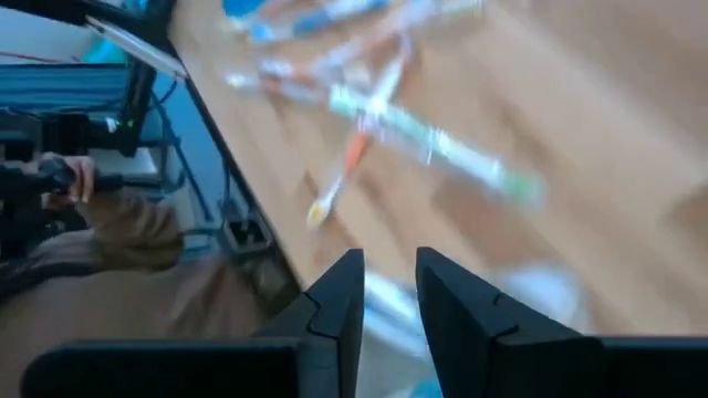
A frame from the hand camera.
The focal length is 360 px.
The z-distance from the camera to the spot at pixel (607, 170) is 205 mm.
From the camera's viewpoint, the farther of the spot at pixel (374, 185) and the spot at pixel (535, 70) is the spot at pixel (374, 185).
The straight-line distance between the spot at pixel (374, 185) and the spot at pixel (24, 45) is 3748 mm.
